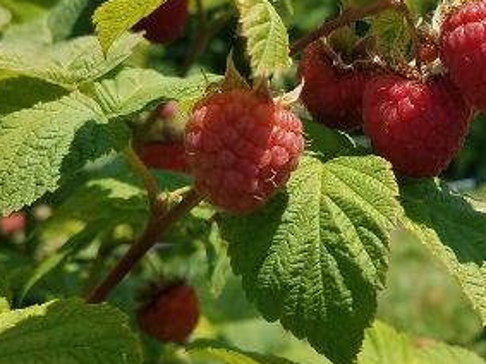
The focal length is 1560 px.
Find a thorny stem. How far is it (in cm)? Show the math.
Pixel: (145, 242)
Edge pixels: (90, 301), (194, 189)
Size in the image = √((194 − 90)² + (301 − 189)²) = 153 px
True size ≈ 3.0 cm
Distance from the camera = focal length × true size ÷ size in the image = 1560 × 3.0 ÷ 153 = 30.6 cm
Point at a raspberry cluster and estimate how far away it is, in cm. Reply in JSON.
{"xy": [443, 67], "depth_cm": 28.5}
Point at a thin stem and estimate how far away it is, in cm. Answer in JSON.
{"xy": [368, 11], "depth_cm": 28.2}
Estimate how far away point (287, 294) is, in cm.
26.5
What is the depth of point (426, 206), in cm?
28.4
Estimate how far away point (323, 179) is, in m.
0.28
